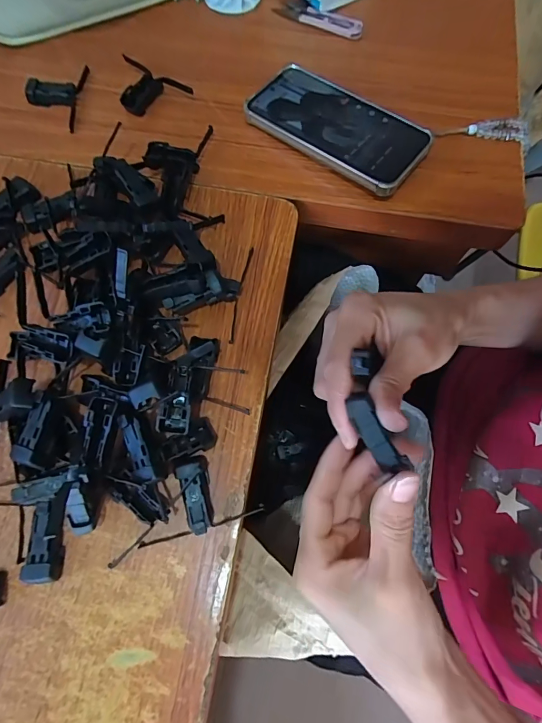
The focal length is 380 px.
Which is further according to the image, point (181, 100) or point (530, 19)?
point (530, 19)

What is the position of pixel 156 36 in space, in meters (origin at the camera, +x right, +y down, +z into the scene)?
(-0.122, -0.347, 0.406)

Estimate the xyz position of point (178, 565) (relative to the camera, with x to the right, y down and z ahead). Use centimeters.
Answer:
(-6.2, 13.6, 25.3)

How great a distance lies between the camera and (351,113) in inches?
14.15

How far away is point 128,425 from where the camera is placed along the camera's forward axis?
249 millimetres

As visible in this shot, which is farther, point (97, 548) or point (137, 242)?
point (137, 242)

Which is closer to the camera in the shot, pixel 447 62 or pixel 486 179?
pixel 486 179

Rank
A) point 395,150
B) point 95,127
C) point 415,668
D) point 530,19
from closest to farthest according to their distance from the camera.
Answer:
point 415,668 → point 395,150 → point 95,127 → point 530,19

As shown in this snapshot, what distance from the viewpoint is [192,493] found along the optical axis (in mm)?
255

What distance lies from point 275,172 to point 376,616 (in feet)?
1.145

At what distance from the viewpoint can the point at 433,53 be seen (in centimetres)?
39.9

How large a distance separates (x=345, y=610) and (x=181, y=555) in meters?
0.121

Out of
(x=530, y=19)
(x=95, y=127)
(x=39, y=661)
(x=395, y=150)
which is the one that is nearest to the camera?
(x=39, y=661)

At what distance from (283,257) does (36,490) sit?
0.250 m

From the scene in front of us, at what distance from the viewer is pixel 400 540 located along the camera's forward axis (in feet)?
0.575

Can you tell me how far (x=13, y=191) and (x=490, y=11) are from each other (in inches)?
21.37

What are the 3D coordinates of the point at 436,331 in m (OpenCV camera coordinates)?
(0.094, -0.017, 0.215)

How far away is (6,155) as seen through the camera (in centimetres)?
35.5

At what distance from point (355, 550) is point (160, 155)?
34.9 centimetres

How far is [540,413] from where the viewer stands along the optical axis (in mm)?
229

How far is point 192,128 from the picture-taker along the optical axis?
1.220ft

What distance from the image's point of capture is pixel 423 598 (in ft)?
0.567

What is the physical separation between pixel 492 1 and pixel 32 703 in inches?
30.01
